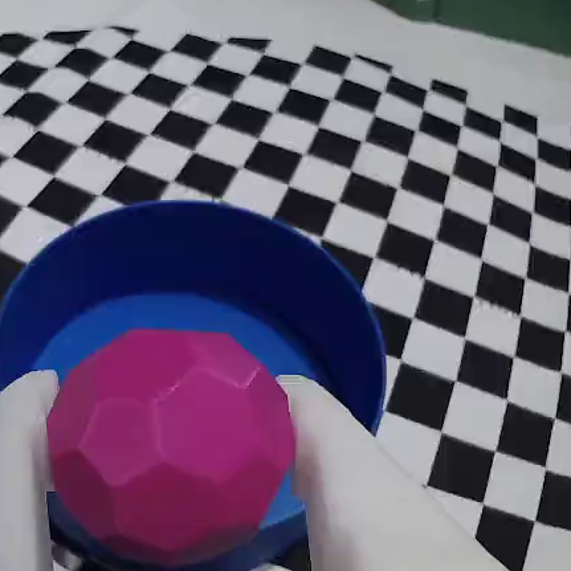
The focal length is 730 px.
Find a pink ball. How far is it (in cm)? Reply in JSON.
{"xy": [172, 439], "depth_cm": 9.1}
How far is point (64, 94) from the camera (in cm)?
29.5
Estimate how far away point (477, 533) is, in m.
0.19
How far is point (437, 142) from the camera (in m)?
0.30
